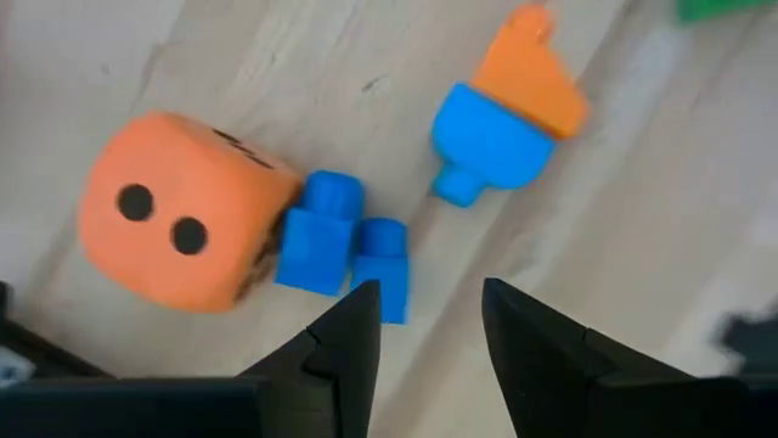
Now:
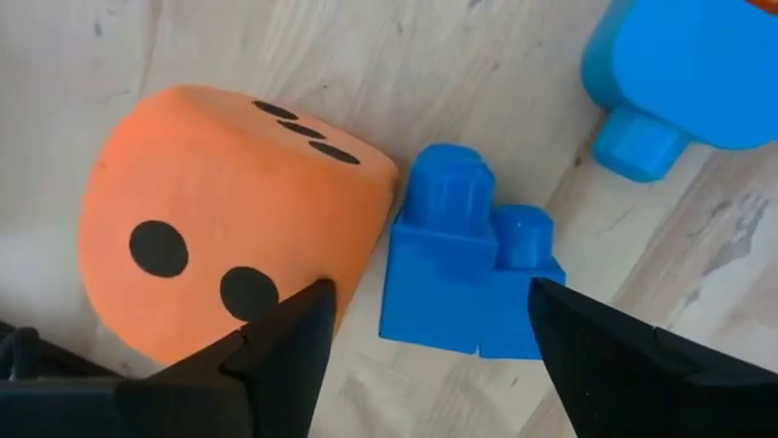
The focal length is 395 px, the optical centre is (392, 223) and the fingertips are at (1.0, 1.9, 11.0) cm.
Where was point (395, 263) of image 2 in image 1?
[289, 232]
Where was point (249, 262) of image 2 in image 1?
[194, 217]
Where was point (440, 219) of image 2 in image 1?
[322, 209]
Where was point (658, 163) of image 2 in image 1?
[467, 195]
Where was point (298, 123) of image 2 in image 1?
[241, 146]
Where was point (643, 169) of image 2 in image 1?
[459, 198]
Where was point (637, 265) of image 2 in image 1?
[468, 268]
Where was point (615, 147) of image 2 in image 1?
[445, 184]
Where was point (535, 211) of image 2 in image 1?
[397, 220]
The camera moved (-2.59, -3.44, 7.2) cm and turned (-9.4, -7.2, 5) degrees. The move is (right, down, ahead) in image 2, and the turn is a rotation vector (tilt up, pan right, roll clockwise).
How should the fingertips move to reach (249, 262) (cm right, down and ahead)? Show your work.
Match in image 1: (194, 217)
Lens distortion: small
Without the rotation = (194, 217) rotated by (9.4, 7.2, -5) degrees = (248, 168)
Parallax in y = 168 - 262 = -94 px
Pixels from centre = 168 - 223 = -55 px
Depth = (focal length * move down - pixels from centre * move ahead) / parallax = (395 * (-3.44) - (-55) * 7.2) / (-94) = (-1358.8 - (-396)) / (-94) = -962.8 / (-94) = 10.2 cm
Right of the camera = (x - centre x) * depth / focal length = (249 - 392) * 10.2 / 395 = -3.7 cm
Down from the camera = (y - centre y) * depth / focal length = (262 - 223) * 10.2 / 395 = 1.0 cm
Offset = (right, down, depth) - fingertips = (-3.7, 1.0, 10.2) - (1.0, 1.9, 11.0) = (-4.7, -0.9, -0.8) cm
Would closing now pinch that exact spot? maybe
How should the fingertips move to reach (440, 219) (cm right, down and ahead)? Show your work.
Match in image 1: (322, 209)
Lens distortion: small
Without the rotation = (322, 209) rotated by (9.4, 7.2, -5) degrees = (368, 148)
Parallax in x = 368 - 440 = -72 px
Pixels from centre = 368 - 392 = -24 px
Depth = (focal length * move right - pixels from centre * move ahead) / parallax = (395 * (-2.59) - (-24) * 7.2) / (-72) = (-1023.05 - (-172.8)) / (-72) = -850.25 / (-72) = 11.8 cm
Right of the camera = (x - centre x) * depth / focal length = (440 - 392) * 11.8 / 395 = 1.4 cm
Down from the camera = (y - centre y) * depth / focal length = (219 - 223) * 11.8 / 395 = -0.1 cm
Offset = (right, down, depth) - fingertips = (1.4, -0.1, 11.8) - (1.0, 1.9, 11.0) = (0.4, -2.0, 0.8) cm
Would closing now pinch that exact spot? maybe
